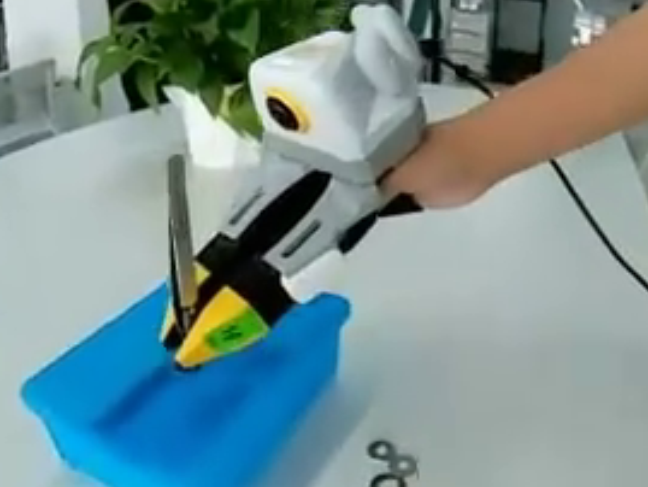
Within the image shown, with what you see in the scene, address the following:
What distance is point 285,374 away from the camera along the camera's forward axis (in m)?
0.253

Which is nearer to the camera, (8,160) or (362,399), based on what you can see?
(362,399)

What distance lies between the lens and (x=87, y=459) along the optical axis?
21.8 centimetres

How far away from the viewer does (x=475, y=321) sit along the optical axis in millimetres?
383

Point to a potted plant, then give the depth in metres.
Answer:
[220, 18], 0.571 metres

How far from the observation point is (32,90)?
87.11 inches

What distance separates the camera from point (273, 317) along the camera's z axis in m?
0.252

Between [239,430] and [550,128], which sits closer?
[239,430]

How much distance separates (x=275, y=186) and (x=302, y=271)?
63 mm

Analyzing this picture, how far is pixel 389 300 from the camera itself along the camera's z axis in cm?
41.3

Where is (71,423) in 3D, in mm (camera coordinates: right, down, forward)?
(-120, 82, 209)

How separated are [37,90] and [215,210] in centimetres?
225.7

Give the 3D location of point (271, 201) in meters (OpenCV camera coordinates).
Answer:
(-0.029, -0.024, 0.282)

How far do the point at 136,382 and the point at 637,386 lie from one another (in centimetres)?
34.9

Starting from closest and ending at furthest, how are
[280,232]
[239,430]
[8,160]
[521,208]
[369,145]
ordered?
1. [239,430]
2. [369,145]
3. [280,232]
4. [521,208]
5. [8,160]

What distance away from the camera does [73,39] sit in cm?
274.0

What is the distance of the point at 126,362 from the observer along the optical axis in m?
0.296

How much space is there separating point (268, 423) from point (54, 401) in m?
0.123
